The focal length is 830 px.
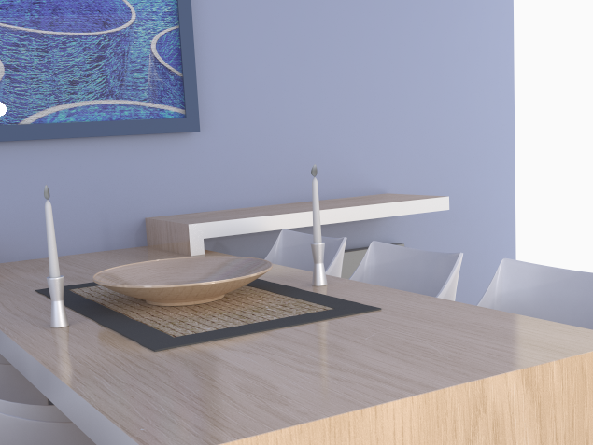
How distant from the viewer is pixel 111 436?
1285 mm

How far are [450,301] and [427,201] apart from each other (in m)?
1.72

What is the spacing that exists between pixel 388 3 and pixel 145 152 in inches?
57.7

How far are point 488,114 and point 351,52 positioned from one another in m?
0.94

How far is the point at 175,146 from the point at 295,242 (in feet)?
2.51

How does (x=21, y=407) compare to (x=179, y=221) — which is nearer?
(x=21, y=407)

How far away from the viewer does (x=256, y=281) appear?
249 cm

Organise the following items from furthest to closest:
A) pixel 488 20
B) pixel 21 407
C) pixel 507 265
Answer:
pixel 488 20, pixel 507 265, pixel 21 407

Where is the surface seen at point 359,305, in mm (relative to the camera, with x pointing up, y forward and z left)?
(-207, 2060, -156)

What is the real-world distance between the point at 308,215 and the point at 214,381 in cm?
199

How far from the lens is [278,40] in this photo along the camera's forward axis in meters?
3.84

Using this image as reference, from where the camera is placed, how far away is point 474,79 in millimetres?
4458

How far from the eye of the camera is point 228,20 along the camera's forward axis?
370 centimetres

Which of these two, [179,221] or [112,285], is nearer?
[112,285]

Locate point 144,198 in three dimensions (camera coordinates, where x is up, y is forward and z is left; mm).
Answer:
(104, 3541, 652)

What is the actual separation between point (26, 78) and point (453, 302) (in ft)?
6.48

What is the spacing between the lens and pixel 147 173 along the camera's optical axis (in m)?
3.54

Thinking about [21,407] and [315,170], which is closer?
[21,407]

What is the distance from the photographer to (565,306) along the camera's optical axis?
2.12 meters

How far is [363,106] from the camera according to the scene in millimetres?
4101

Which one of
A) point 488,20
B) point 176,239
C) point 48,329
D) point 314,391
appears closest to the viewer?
point 314,391

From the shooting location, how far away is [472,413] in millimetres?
1408

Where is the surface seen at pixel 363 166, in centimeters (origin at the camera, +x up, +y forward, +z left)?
(27, 412, -33)
